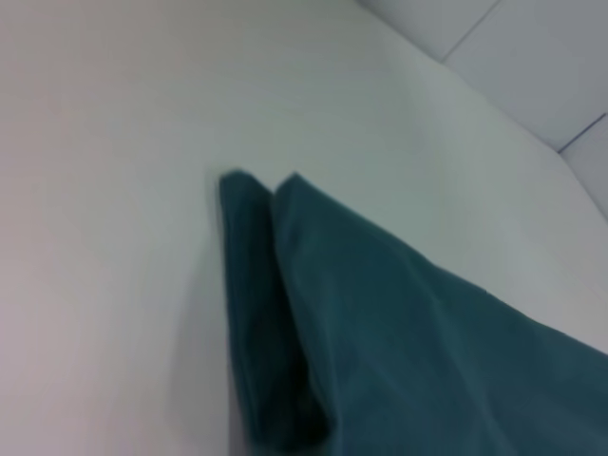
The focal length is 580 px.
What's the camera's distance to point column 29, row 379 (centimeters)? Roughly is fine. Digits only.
21
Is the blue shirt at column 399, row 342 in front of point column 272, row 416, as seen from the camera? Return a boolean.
false
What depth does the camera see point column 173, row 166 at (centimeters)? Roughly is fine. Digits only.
35
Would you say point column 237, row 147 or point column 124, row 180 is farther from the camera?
point column 237, row 147
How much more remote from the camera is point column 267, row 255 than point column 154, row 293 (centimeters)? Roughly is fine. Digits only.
7
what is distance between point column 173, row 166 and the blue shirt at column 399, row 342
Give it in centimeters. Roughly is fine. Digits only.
18
